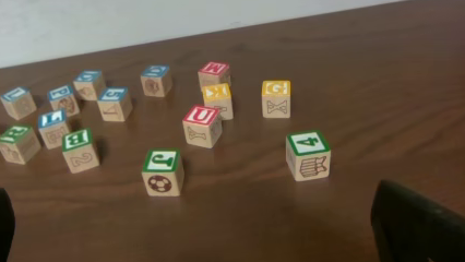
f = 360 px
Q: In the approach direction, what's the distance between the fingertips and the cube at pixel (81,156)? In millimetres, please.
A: 225
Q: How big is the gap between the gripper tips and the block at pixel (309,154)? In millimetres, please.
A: 230
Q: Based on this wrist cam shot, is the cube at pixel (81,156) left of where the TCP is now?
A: Yes.
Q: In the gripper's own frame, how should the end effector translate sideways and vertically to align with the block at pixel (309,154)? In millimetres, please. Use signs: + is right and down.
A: 104, 103
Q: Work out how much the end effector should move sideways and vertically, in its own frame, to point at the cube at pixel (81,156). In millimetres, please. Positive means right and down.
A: -107, 140
